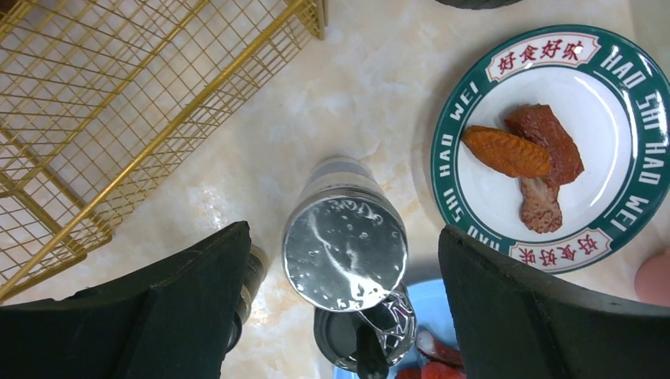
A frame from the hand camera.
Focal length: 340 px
Question: dist the surface at (91, 190) to the surface at (536, 185)?
Answer: 380 millimetres

Question: dist the surface at (223, 267) to the surface at (581, 135)?
Answer: 303 millimetres

Question: dist the surface at (528, 272) to the surface at (274, 296)?
Answer: 260 millimetres

